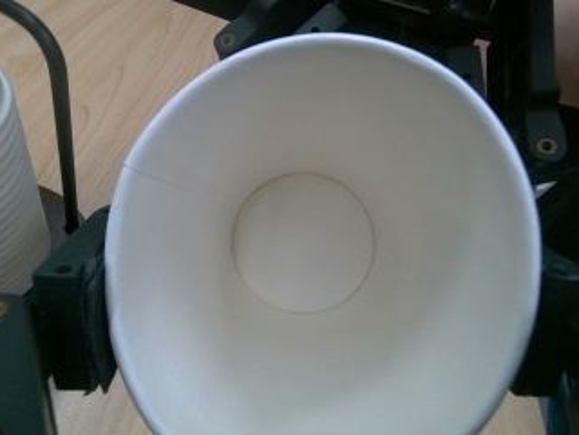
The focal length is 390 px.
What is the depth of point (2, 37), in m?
0.341
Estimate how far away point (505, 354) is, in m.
0.061
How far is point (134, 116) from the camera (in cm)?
31.3
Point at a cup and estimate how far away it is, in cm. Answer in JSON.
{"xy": [306, 245], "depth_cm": 10.8}
